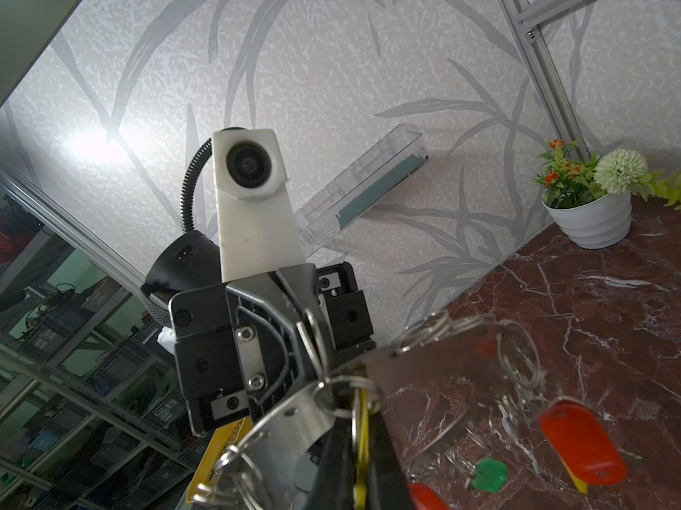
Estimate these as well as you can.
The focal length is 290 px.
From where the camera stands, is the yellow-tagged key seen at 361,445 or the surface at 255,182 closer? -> yellow-tagged key seen at 361,445
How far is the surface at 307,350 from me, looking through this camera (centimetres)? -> 8.1
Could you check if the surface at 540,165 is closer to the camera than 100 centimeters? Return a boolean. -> true
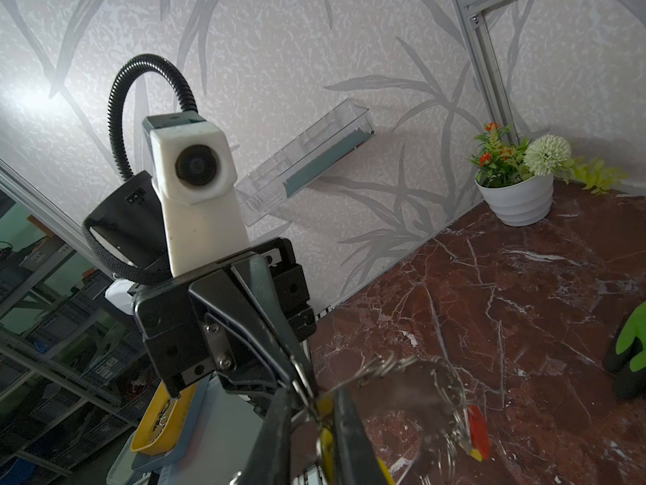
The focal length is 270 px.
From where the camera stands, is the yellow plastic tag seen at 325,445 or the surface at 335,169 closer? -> yellow plastic tag seen at 325,445
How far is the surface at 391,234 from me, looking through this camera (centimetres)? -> 83.2
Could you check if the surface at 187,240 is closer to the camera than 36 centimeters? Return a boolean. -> true
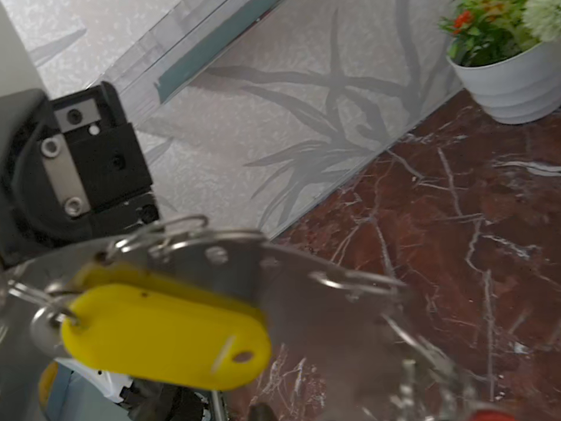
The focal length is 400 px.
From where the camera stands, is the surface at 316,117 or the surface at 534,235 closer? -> surface at 534,235
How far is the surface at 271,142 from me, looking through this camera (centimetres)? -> 78.2
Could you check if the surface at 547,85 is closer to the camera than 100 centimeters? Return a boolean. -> true
